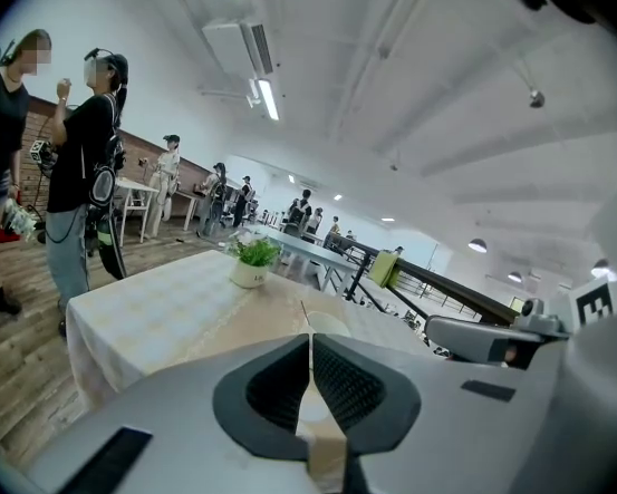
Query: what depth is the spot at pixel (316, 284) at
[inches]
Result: 114.7
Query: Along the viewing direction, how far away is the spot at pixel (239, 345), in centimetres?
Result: 28.0
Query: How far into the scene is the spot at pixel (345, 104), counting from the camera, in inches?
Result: 97.3
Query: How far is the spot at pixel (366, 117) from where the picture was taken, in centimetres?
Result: 284.1
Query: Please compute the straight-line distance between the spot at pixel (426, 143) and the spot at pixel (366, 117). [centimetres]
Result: 136.8
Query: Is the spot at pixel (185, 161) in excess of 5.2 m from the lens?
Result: nope
